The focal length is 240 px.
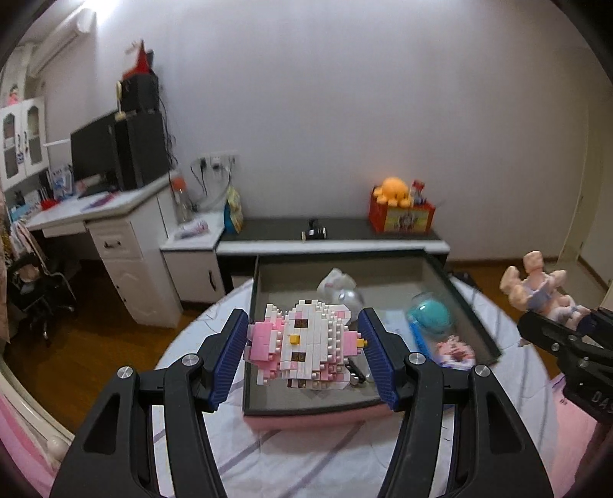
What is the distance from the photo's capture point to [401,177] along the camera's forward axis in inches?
48.84

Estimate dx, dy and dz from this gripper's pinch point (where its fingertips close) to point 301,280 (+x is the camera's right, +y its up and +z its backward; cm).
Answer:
(0.1, -1.0, -23.7)

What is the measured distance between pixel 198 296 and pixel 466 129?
1886 mm

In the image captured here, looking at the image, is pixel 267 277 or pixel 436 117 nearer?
pixel 267 277

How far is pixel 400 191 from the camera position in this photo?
3.531 feet

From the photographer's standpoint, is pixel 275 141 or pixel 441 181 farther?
pixel 441 181

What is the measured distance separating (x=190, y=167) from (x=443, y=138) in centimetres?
148.7

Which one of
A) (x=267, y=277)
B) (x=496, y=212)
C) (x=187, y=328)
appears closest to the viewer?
(x=187, y=328)

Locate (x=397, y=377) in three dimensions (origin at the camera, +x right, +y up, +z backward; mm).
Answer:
(33, -43, -68)

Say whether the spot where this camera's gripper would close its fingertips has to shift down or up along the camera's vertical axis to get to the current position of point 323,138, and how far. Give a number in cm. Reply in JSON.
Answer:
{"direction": "up", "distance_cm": 63.1}

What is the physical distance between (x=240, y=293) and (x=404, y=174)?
1.229m

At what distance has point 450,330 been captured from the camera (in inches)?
10.35

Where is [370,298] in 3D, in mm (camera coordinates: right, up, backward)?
(106, -70, -344)

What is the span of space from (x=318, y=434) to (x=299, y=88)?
1289 mm

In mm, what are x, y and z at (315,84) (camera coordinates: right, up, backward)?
(72, 850, -973)

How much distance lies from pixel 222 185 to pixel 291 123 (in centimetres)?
50.7

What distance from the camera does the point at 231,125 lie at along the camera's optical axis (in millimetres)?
1079

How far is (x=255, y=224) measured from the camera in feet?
4.162

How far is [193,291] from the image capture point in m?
1.170

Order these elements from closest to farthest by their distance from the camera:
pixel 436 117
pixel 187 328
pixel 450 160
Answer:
pixel 187 328
pixel 436 117
pixel 450 160

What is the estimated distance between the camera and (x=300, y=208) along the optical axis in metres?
1.338

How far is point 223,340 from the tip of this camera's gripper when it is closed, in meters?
0.053

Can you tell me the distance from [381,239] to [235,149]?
89.8 centimetres

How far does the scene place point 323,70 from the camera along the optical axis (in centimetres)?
93.2

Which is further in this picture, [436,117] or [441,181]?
[441,181]

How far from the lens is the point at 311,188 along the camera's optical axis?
4.199 feet

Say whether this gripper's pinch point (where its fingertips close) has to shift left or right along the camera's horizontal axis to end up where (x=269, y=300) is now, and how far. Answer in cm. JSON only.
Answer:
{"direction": "left", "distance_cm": 4.6}
